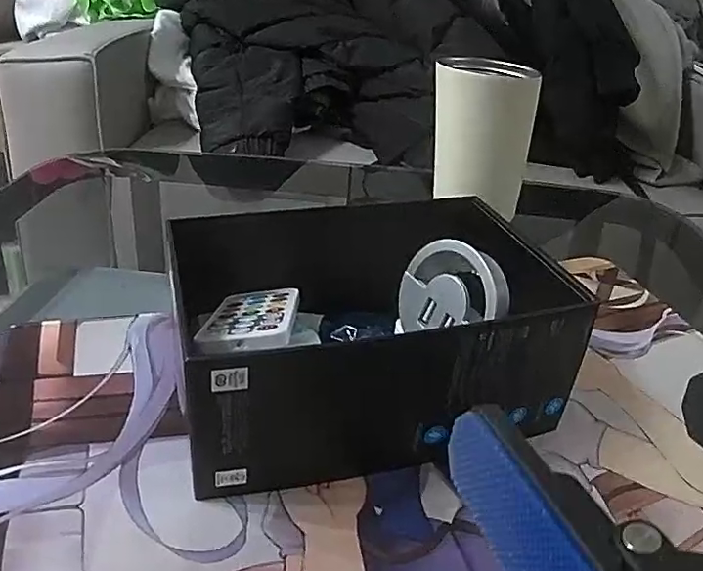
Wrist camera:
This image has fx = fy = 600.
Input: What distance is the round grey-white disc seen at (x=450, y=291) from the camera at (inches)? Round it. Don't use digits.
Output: eleven inches
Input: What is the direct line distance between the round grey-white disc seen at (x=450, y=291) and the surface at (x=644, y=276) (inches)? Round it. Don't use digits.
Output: ten inches
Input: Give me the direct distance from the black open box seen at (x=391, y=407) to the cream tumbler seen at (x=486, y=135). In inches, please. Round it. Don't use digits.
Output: ten inches
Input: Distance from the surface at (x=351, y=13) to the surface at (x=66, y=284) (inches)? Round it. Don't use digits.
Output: thirty-three inches
